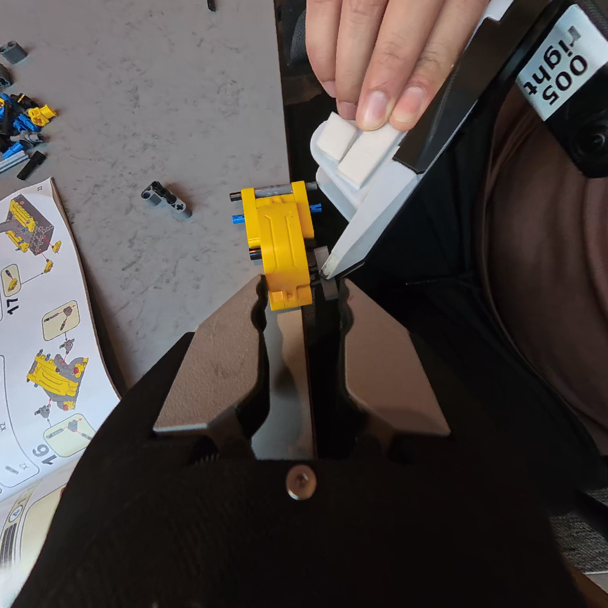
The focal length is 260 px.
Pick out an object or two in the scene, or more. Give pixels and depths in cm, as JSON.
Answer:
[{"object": "yellow brick assembly", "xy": [283, 243], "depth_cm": 14.0}, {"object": "grey table", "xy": [164, 82], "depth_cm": 19.3}, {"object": "open instruction booklet", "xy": [39, 329], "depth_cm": 14.8}, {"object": "grey connector", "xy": [166, 199], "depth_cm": 15.9}]

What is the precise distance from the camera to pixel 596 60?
11.6cm

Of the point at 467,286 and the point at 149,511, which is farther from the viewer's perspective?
the point at 467,286

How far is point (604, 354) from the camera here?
0.17 metres

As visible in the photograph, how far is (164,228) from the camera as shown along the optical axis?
0.546ft

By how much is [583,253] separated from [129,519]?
0.26 metres

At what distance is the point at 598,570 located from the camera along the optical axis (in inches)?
26.36

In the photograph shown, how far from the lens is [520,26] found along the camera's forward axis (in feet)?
0.31

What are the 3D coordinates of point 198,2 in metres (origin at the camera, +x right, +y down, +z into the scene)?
(-0.086, -0.247, 0.209)

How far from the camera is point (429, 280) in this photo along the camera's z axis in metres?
0.26

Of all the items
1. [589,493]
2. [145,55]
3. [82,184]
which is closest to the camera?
[82,184]

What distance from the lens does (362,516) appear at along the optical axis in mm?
45

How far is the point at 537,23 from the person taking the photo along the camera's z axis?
102mm

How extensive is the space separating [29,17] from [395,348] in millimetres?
393

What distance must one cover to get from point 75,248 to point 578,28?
29.0 cm

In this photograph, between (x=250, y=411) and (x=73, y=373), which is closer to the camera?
(x=250, y=411)

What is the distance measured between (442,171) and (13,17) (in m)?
0.40

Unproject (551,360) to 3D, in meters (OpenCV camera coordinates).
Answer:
(0.199, 0.045, 0.205)
